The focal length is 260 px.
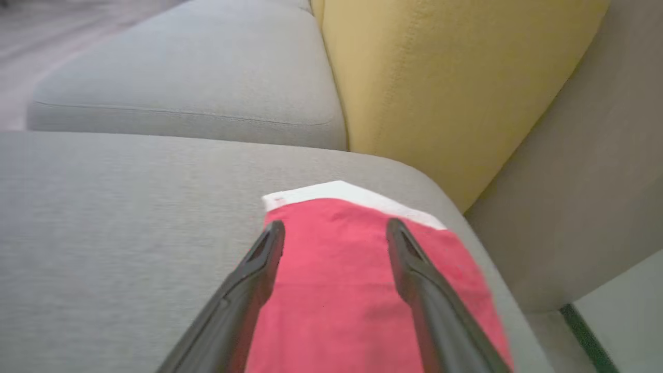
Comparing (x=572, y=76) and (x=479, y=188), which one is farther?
(x=479, y=188)

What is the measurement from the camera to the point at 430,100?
387mm

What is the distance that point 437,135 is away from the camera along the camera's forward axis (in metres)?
0.43

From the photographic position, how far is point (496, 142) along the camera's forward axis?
1.443 feet

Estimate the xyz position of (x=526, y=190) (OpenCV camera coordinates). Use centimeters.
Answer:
(38.7, -3.2, 49.9)

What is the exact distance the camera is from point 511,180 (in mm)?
526

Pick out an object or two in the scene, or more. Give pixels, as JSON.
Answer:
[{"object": "garment", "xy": [336, 290]}]

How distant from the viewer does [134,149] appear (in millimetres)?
280

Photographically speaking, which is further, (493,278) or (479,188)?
(479,188)

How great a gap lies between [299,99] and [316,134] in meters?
0.09

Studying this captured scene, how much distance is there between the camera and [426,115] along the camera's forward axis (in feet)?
1.33

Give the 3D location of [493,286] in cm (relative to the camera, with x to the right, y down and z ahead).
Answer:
(15.2, 7.4, 23.7)

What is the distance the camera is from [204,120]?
16.77 inches

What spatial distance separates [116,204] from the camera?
213 mm

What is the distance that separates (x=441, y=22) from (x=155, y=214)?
39.7cm

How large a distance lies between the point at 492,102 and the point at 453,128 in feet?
0.21

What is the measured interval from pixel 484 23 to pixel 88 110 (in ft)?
2.00

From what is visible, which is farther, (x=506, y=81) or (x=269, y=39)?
(x=269, y=39)
